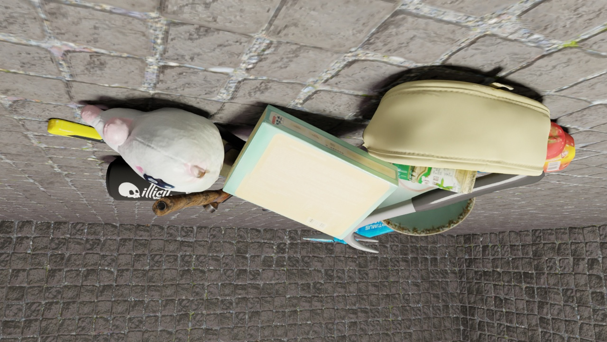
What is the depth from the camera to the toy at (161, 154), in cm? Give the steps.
Edge pixels: (84, 121), (216, 126)
True size parallel to the image plane ≈ 16.6 cm
Apparent size = sqrt((216 - 84)^2 + (126 - 121)^2) = 132 px
Focal length ≈ 440 px
Depth = focal length * true size / apparent size = 440 * 16.6 / 132 = 55.3 cm
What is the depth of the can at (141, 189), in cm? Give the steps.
Edge pixels: (116, 157), (181, 194)
True size parallel to the image plane ≈ 14.1 cm
Apparent size = sqrt((181 - 116)^2 + (194 - 157)^2) = 75 px
Depth = focal length * true size / apparent size = 440 * 14.1 / 75 = 82.7 cm
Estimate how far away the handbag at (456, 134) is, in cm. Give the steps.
Edge pixels: (371, 119), (549, 134)
True size parallel to the image plane ≈ 21.0 cm
Apparent size = sqrt((549 - 371)^2 + (134 - 119)^2) = 179 px
Depth = focal length * true size / apparent size = 440 * 21.0 / 179 = 51.6 cm
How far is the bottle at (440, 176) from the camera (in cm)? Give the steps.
Edge pixels: (398, 174), (474, 182)
True size parallel to the image plane ≈ 10.5 cm
Apparent size = sqrt((474 - 398)^2 + (182 - 174)^2) = 76 px
Depth = focal length * true size / apparent size = 440 * 10.5 / 76 = 60.8 cm
